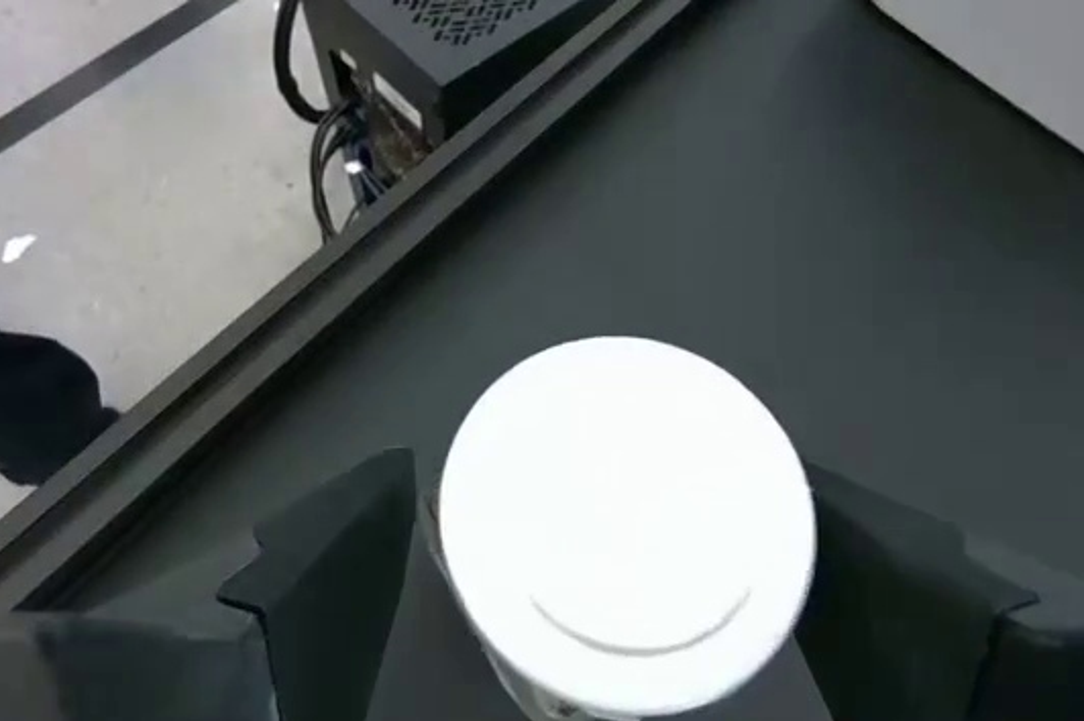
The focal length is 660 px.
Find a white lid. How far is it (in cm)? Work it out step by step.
Position in the image: (628, 540)
Edge pixels: (441, 527), (811, 527)
Apparent size = 811 - 441 = 370 px
Real size ≈ 4.3 cm
Distance = focal length × real size / apparent size = 660 × 4.3 / 370 = 7.7 cm
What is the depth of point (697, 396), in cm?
8.1
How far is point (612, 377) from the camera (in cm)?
8.2
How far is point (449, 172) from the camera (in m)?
0.207
